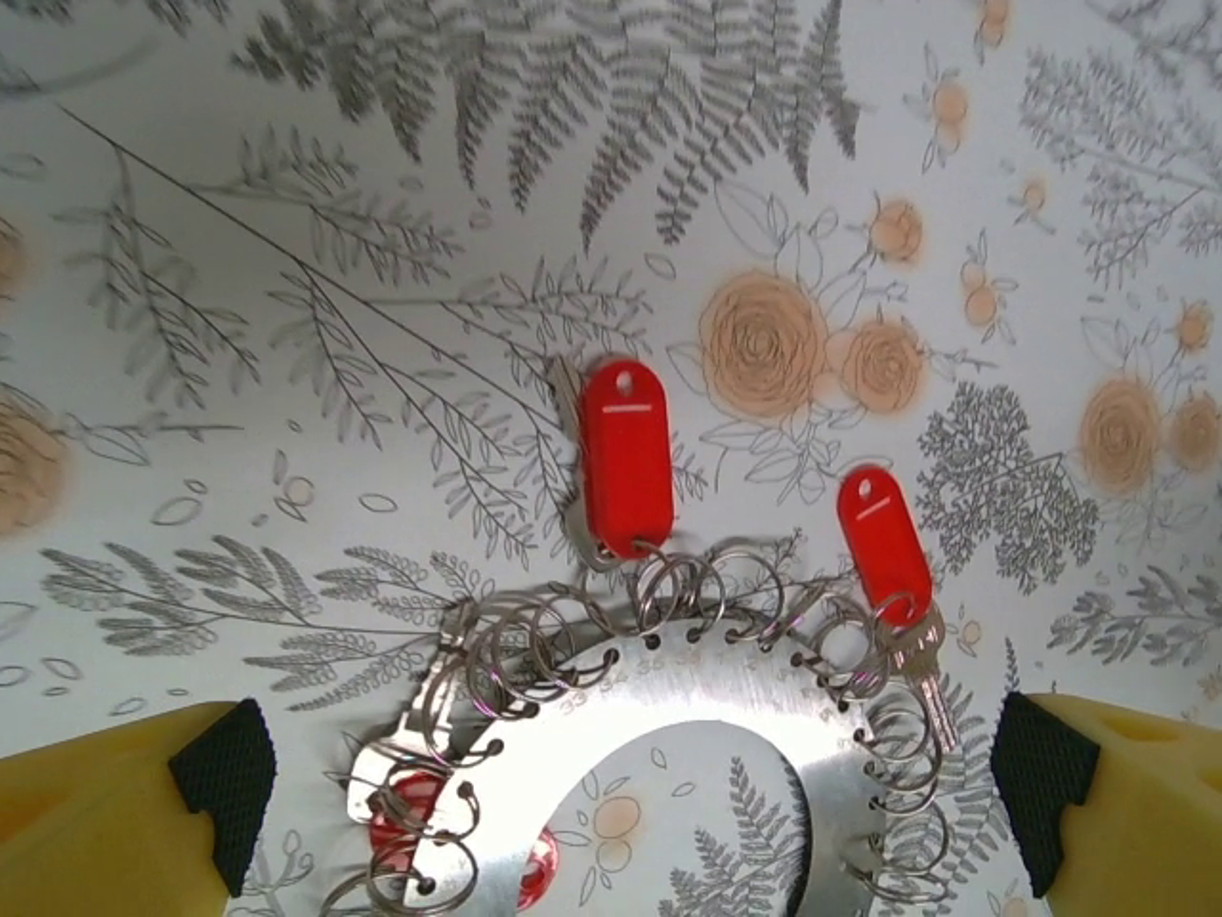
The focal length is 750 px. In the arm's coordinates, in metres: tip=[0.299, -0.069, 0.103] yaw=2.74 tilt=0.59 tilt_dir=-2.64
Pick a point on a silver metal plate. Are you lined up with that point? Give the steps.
Silver metal plate: at (711, 679)
Where the gripper would land: (484, 607)
Gap right in the image ≈ 0.058 m
Gap up in the image ≈ -0.023 m
Image right, in the arm's axes = (cos(yaw), sin(yaw)) = (cos(2.74), sin(2.74)) = (-0.920, 0.391)
Image up, in the arm's axes = (-sin(yaw), cos(yaw)) = (-0.391, -0.920)
Move = gap right · image right + gap up · image up = 0.058 · (-0.920, 0.391) + (-0.023) · (-0.391, -0.920) = (-0.044, 0.044) m
New position = tip + move = (0.299, -0.069) + (-0.044, 0.044) = (0.255, -0.025) m
Length of the move = √((-0.044)² + 0.044²) = 0.062 m
Lined up (within 0.02 m)? 0.062 ≥ 0.02, so no
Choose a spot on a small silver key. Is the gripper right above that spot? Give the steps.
Small silver key: at (913, 648)
Where the gripper would land: (484, 607)
Gap right in the image ≈ 0.128 m
Gap up in the image ≈ -0.024 m
Image right, in the arm's axes = (cos(yaw), sin(yaw)) = (cos(2.74), sin(2.74)) = (-0.920, 0.391)
Image up, in the arm's axes = (-sin(yaw), cos(yaw)) = (-0.391, -0.920)
Move = gap right · image right + gap up · image up = 0.128 · (-0.920, 0.391) + (-0.024) · (-0.391, -0.920) = (-0.108, 0.072) m
New position = tip + move = (0.299, -0.069) + (-0.108, 0.072) = (0.191, 0.003) m
Length of the move = √((-0.108)² + 0.072²) = 0.130 m
Lined up (within 0.02 m)? 0.130 ≥ 0.02, so no
